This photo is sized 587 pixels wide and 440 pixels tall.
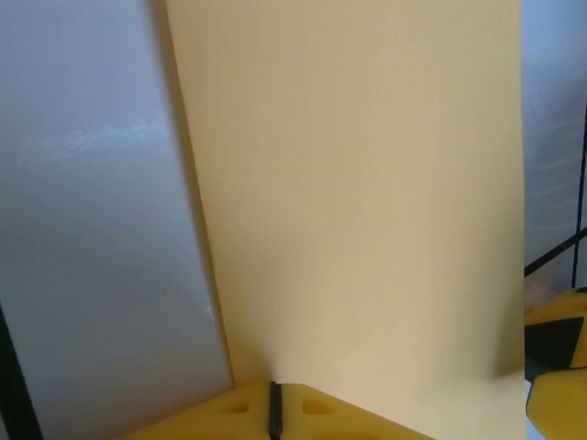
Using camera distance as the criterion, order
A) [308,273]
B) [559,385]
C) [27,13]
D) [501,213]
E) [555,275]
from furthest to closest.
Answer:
[555,275], [501,213], [559,385], [308,273], [27,13]

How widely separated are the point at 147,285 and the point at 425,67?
8.0cm

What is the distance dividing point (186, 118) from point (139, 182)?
13mm

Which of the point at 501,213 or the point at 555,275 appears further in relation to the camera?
the point at 555,275

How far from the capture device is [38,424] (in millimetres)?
65

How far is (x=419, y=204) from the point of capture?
0.117 m

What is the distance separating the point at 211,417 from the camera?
0.074 meters

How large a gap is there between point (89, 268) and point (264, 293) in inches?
1.31

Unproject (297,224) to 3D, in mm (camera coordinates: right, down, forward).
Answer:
(1, 1, 92)

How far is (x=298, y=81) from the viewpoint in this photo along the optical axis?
87 millimetres

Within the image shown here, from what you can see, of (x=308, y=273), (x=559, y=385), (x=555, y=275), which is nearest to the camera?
(x=308, y=273)

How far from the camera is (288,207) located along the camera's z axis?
0.295 feet

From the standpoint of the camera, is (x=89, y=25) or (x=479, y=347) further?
(x=479, y=347)

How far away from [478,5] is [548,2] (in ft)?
0.136

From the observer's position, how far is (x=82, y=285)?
6.7 cm

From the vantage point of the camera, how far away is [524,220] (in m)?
0.156

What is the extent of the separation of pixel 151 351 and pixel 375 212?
0.058 metres

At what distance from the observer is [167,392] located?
0.259 feet

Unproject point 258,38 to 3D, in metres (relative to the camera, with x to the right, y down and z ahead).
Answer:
(-0.006, -0.031, 0.080)

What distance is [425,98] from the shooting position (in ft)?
0.370

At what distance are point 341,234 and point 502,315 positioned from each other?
85mm

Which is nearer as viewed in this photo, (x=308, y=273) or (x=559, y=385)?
(x=308, y=273)

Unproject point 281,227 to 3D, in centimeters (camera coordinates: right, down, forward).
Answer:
(-0.2, 0.2, 8.9)
